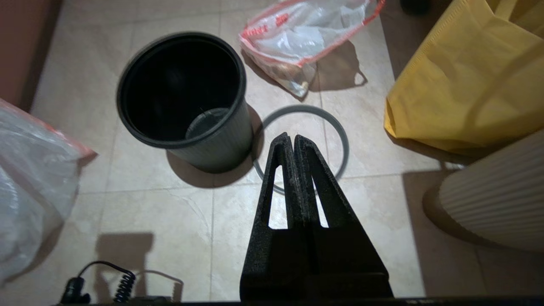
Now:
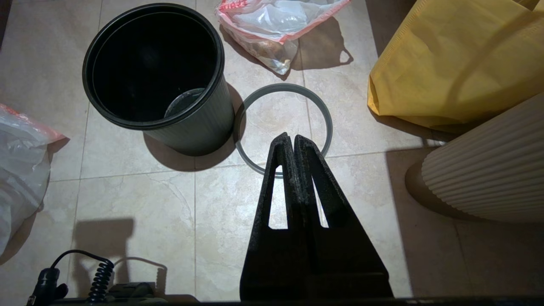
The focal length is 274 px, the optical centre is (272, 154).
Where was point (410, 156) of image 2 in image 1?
[428, 179]
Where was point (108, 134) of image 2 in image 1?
[133, 150]
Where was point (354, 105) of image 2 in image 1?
[371, 127]
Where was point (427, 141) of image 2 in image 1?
[445, 164]
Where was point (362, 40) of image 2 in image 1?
[379, 64]
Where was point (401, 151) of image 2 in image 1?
[419, 174]
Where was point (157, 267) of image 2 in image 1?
[174, 282]
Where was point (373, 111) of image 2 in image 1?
[390, 133]
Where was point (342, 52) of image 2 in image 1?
[357, 74]
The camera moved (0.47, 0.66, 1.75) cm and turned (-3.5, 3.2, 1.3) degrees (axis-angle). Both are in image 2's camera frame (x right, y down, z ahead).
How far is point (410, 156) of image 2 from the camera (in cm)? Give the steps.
In image 1: (428, 179)
Lens distortion: small
Corrected for the turn = (428, 179) rotated by (3.5, -3.2, -1.3) degrees = (408, 158)
Parallax in x = 408 - 410 = -2 px, too small to triangulate
Depth ≈ 68.1 cm
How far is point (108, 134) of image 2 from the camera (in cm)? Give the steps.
In image 1: (133, 150)
Lens distortion: small
Corrected for the turn = (133, 150) rotated by (3.5, -3.2, -1.3) degrees = (113, 136)
Parallax in x = 113 - 108 = 5 px, too small to triangulate
Depth ≈ 73.9 cm
